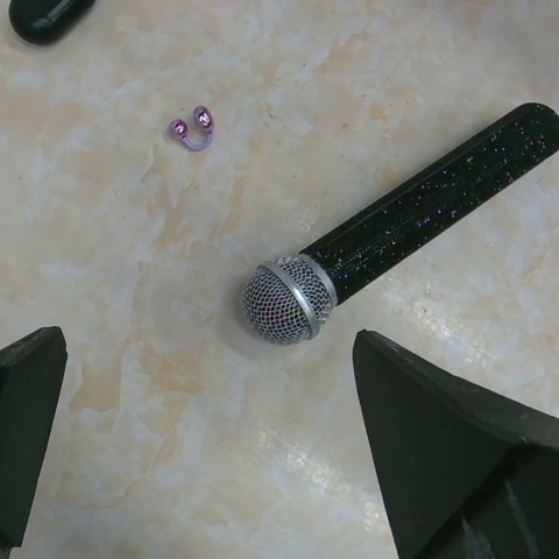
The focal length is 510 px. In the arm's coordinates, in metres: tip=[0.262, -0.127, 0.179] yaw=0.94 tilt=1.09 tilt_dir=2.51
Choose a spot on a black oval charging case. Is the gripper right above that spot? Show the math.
Black oval charging case: at (37, 23)
Where the gripper would land: (205, 369)
Gap right in the image ~ -0.111 m
Gap up in the image ~ 0.221 m
Image right, in the arm's axes = (cos(yaw), sin(yaw)) = (cos(0.94), sin(0.94)) = (0.590, 0.808)
Image up, in the arm's axes = (-sin(yaw), cos(yaw)) = (-0.808, 0.590)
Move = gap right * image right + gap up * image up = -0.111 * (0.590, 0.808) + 0.221 * (-0.808, 0.590) = (-0.244, 0.041) m
Goal = tip + move = (0.262, -0.127) + (-0.244, 0.041) = (0.018, -0.086) m
Distance to move = sqrt((-0.244)**2 + 0.041**2) = 0.247 m
Lined up (within 0.02 m)? 0.247 >= 0.02, so no
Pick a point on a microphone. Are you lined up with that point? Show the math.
Microphone: at (301, 284)
Where the gripper would land: (205, 369)
Gap right in the image ~ 0.052 m
Gap up in the image ~ 0.043 m
Image right, in the arm's axes = (cos(yaw), sin(yaw)) = (cos(0.94), sin(0.94)) = (0.590, 0.808)
Image up, in the arm's axes = (-sin(yaw), cos(yaw)) = (-0.808, 0.590)
Move = gap right * image right + gap up * image up = 0.052 * (0.590, 0.808) + 0.043 * (-0.808, 0.590) = (-0.004, 0.067) m
Goal = tip + move = (0.262, -0.127) + (-0.004, 0.067) = (0.258, -0.060) m
Distance to move = sqrt((-0.004)**2 + 0.067**2) = 0.067 m
Lined up (within 0.02 m)? 0.067 >= 0.02, so no
